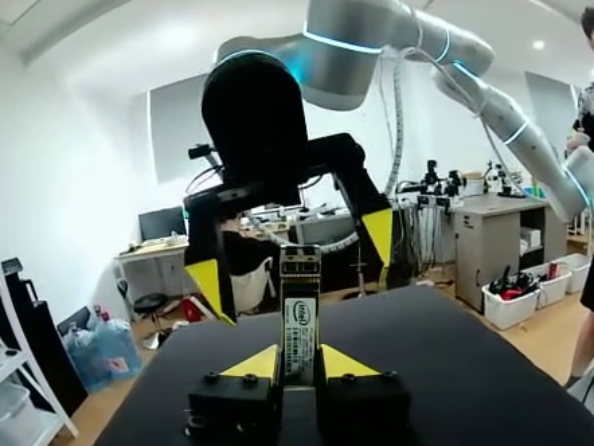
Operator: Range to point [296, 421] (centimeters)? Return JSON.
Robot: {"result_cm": 31.5}
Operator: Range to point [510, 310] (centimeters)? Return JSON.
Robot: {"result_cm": 133.7}
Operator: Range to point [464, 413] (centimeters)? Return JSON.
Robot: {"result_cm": 25.3}
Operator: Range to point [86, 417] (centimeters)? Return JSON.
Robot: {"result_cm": 102.7}
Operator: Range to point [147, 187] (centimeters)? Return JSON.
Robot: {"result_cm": 302.2}
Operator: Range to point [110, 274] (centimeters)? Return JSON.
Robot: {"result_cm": 229.3}
